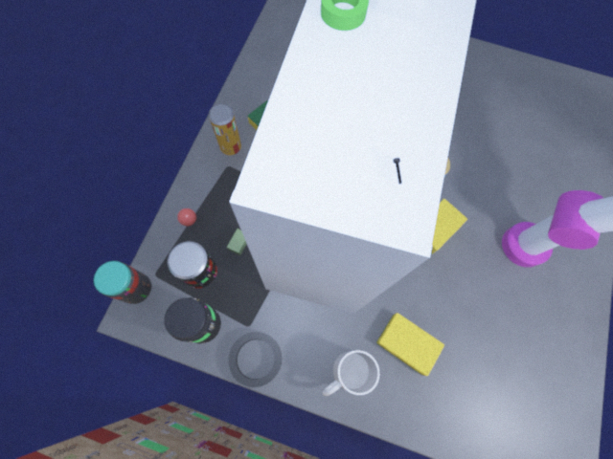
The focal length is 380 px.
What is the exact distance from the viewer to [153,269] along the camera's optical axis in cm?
82.2

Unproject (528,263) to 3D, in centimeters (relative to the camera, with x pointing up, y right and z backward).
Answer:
(-7.4, 48.2, -81.9)

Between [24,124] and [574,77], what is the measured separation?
2.376m

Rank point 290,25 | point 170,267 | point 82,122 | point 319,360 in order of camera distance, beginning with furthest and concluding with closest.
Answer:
point 82,122
point 290,25
point 319,360
point 170,267

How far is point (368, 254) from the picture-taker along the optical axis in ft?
1.287

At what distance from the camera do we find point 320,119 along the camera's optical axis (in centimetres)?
39.4

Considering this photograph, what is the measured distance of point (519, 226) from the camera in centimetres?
84.3

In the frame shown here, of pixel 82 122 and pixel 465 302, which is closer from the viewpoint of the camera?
pixel 465 302

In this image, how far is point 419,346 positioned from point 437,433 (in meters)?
0.167

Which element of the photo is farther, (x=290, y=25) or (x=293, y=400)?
(x=290, y=25)

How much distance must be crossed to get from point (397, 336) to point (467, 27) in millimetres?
555

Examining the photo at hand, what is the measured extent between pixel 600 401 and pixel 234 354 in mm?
744

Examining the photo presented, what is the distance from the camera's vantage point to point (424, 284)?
82.9 centimetres

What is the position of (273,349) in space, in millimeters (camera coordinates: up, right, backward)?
(-240, -66, -753)

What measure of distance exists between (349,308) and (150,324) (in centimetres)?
41.2

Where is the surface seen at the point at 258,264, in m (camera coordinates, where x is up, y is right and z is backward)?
(-0.055, -0.076, -0.595)

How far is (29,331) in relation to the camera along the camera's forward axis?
5.327ft

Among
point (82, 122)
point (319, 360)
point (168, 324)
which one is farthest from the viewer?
point (82, 122)

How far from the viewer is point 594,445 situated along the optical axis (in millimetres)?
737

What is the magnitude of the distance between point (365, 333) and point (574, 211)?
44.9cm

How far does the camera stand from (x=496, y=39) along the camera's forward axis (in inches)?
87.71

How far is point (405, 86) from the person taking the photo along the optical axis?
41.0cm

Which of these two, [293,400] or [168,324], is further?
[293,400]
